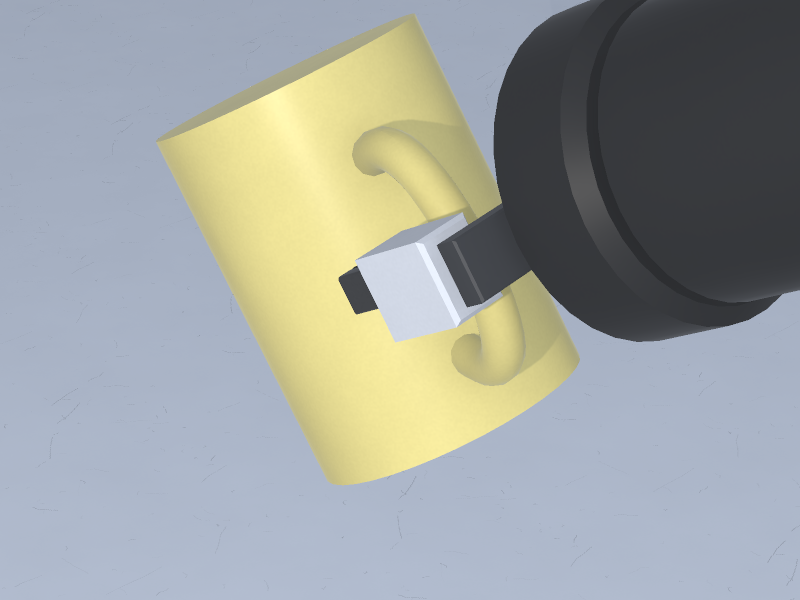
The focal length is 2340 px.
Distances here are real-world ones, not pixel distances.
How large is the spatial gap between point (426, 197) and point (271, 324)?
66mm

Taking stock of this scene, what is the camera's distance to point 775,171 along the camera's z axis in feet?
1.417

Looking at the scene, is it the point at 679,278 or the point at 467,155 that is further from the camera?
the point at 467,155

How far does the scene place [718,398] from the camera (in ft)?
3.617

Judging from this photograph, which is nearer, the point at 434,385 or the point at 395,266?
the point at 395,266

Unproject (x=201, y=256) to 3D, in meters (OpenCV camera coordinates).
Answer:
(-0.107, -0.023, 1.256)

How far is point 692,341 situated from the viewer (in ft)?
3.806

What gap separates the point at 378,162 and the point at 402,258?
0.045 m

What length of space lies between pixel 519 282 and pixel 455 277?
0.080 metres

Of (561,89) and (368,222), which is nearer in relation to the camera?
(561,89)

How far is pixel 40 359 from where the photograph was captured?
113.9cm

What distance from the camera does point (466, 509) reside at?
3.296 feet

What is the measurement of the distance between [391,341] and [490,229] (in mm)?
69

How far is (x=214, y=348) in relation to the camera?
115.1 cm

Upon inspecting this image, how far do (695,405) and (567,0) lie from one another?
648mm

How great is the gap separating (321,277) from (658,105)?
0.394ft

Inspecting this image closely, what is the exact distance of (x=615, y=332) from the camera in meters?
0.492

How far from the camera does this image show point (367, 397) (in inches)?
21.67

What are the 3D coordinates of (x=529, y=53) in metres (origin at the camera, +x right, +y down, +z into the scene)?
(0.027, -0.051, 0.486)

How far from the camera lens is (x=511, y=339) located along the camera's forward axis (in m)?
0.518

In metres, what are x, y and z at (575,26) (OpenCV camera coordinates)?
(0.036, -0.056, 0.478)
